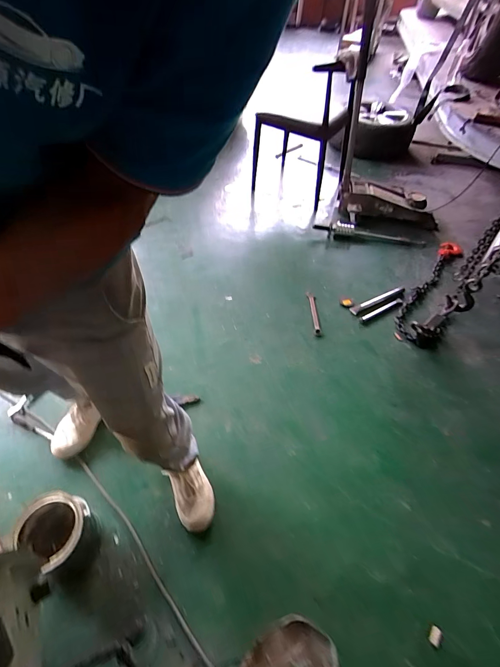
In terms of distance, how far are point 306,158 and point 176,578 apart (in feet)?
8.125

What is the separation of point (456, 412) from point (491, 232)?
714mm

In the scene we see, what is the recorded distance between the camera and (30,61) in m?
0.149

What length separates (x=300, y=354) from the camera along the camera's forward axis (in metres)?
1.346

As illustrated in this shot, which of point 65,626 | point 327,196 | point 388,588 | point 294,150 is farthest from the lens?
point 294,150

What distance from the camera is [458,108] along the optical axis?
1.570m

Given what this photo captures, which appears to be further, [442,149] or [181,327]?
[442,149]

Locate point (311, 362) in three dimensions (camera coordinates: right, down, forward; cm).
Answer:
(24.2, 11.3, 131.2)

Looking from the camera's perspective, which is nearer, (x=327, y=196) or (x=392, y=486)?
(x=392, y=486)

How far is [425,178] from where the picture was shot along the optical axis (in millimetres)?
2299

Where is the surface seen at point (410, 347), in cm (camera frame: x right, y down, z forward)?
(66.1, 5.5, 137.1)

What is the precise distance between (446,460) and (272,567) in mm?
650

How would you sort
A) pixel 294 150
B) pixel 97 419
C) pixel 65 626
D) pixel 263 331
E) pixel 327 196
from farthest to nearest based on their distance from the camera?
pixel 294 150
pixel 327 196
pixel 263 331
pixel 97 419
pixel 65 626

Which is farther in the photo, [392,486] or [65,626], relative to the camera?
[392,486]

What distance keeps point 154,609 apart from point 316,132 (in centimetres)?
197.8

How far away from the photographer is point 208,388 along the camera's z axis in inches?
47.54

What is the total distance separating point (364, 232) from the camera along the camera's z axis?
1.838 meters

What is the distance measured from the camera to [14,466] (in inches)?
41.04

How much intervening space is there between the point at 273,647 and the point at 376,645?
36.1 cm

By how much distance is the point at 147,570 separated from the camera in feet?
2.838

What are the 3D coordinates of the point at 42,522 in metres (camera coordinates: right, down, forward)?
(-0.544, 0.496, 0.863)

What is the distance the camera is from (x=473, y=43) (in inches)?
65.42

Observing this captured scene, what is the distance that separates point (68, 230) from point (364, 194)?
187.8 centimetres
